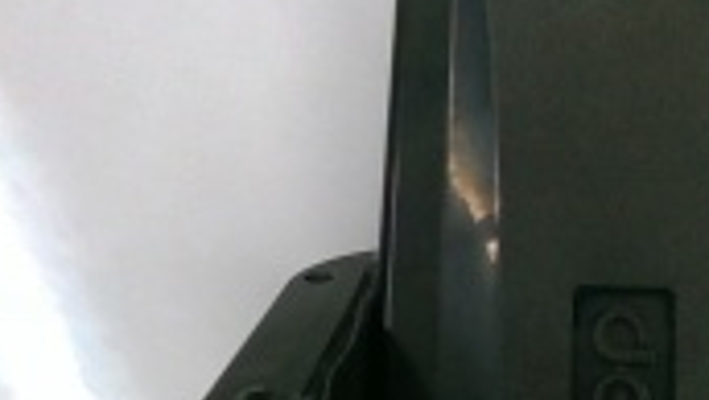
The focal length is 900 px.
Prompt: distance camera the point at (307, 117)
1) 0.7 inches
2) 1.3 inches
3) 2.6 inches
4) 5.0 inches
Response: 4)

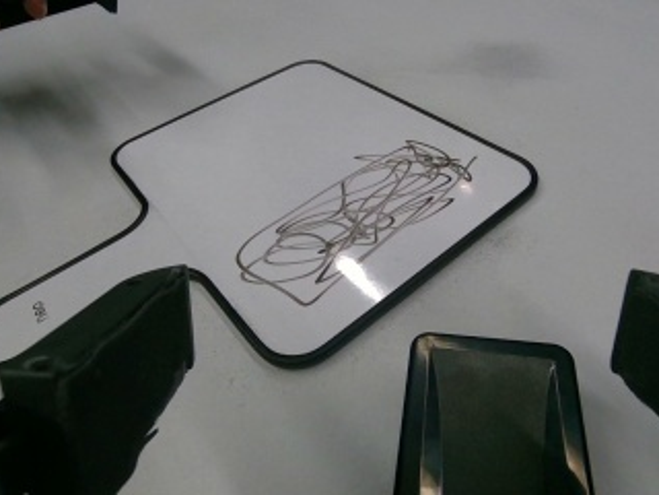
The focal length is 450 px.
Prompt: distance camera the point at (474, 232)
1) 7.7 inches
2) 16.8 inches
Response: 1)

